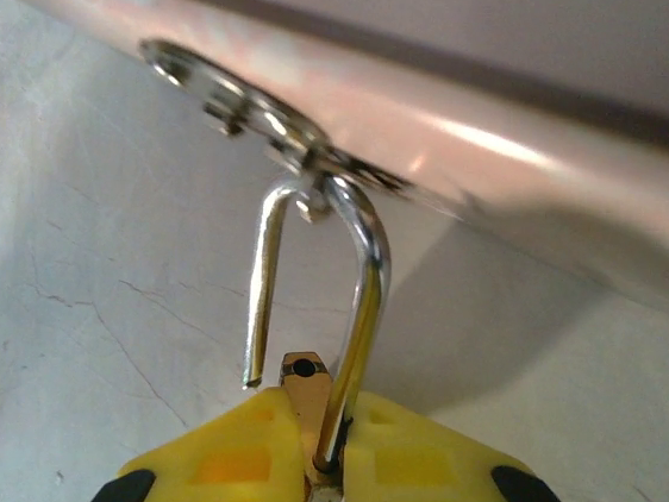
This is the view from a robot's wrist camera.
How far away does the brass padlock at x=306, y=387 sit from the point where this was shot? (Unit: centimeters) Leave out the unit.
9.1

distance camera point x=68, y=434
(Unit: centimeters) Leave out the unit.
15.9

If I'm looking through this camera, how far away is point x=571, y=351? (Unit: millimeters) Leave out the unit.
95

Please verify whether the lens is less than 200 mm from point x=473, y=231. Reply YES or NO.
YES

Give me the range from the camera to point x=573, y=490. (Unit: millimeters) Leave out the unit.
92

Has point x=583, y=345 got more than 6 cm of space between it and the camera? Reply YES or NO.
YES

